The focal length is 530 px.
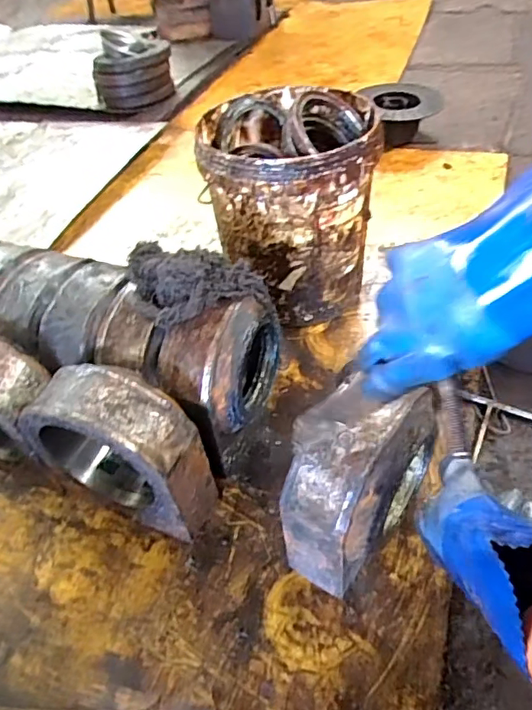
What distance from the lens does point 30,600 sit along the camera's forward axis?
70.1 centimetres

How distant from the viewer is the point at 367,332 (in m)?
1.025

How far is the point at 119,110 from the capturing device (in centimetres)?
180.2

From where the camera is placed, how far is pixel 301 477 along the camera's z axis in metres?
0.562

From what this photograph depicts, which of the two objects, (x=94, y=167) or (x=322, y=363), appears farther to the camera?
(x=94, y=167)

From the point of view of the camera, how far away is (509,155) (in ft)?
5.046

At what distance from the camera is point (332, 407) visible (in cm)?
49.7

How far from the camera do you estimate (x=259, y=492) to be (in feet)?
2.574

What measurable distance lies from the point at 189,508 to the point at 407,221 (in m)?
0.923

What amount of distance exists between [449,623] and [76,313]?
24.88 inches

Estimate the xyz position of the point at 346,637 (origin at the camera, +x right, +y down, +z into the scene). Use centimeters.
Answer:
(9.8, 34.4, 64.2)

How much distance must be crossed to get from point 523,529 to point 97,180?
4.867 ft

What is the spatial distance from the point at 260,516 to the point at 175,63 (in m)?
2.046

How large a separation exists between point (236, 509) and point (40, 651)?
30.0cm

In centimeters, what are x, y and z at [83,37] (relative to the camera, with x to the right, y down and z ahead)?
(-84.5, -146.9, 244.7)

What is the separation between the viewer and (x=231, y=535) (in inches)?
29.28

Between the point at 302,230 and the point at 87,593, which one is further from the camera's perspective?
the point at 302,230

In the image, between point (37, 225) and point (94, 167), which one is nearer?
point (37, 225)

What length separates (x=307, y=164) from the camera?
78.3 cm

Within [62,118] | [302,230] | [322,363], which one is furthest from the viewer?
[62,118]

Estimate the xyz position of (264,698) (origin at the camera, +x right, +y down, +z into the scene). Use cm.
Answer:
(-0.2, 39.4, 60.6)

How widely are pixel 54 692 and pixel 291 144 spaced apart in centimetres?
81.8

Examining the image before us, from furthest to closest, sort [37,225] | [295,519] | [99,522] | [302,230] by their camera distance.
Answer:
[37,225] → [302,230] → [99,522] → [295,519]
